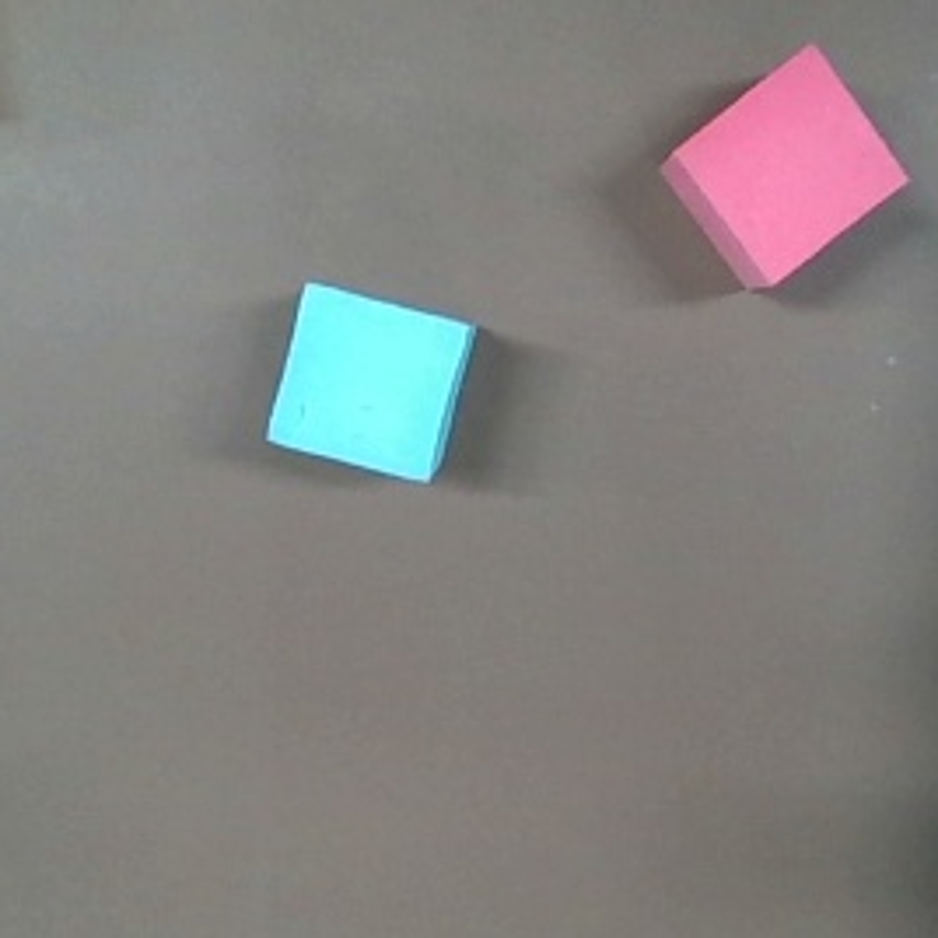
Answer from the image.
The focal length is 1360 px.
teleop here, will the blue block seen at (372, 369) fit between the pads at 2 in open?
1. Yes
2. No
2. No
